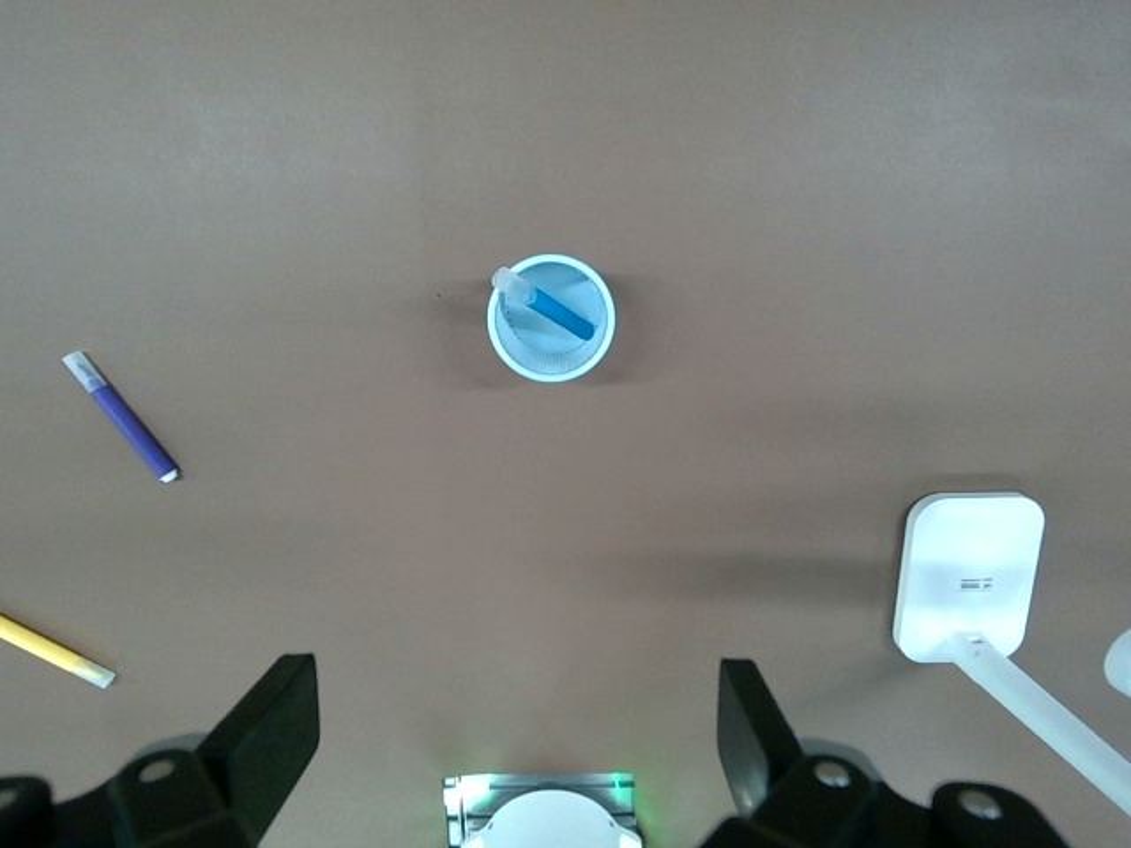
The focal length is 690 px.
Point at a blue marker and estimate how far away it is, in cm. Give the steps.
Pixel: (103, 393)
Opposite edges: (71, 354), (174, 480)
Apparent span = √((174 − 71)² + (480 − 354)²) = 163 px
True span ≈ 13.5 cm
Depth = focal length × true span ÷ apparent span = 690 × 13.5 ÷ 163 = 57.1 cm
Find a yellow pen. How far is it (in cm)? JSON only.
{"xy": [76, 670], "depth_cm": 65.8}
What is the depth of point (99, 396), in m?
0.59
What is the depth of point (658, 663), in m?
0.67
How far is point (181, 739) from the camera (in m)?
0.69
